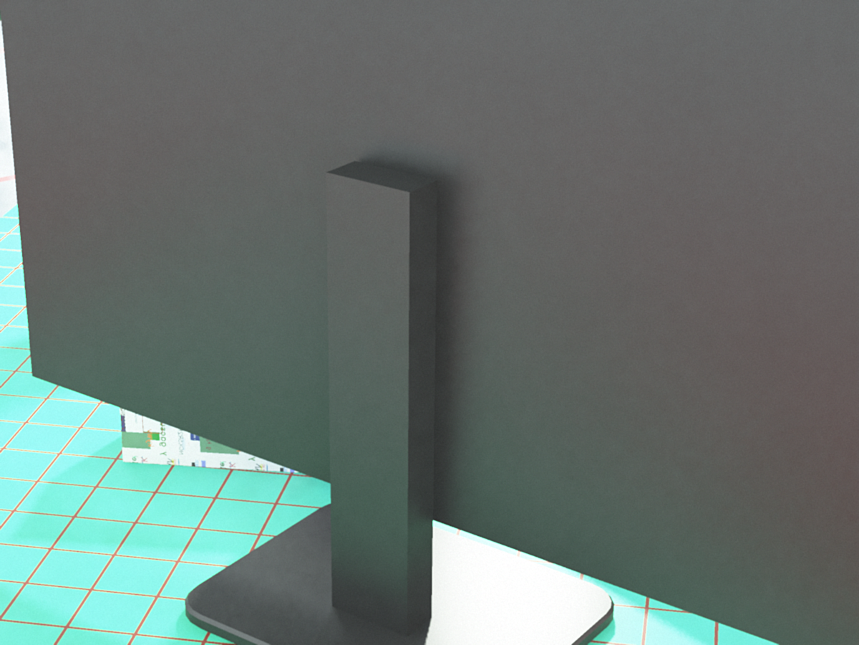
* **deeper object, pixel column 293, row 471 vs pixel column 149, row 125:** Pixel column 293, row 471.
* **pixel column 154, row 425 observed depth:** 47.5 inches.
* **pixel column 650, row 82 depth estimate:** 32.5 inches.
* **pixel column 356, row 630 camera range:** 39.7 inches.
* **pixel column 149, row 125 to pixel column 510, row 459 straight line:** 11.7 inches.
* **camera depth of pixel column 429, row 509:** 39.0 inches.
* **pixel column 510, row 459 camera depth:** 37.4 inches.
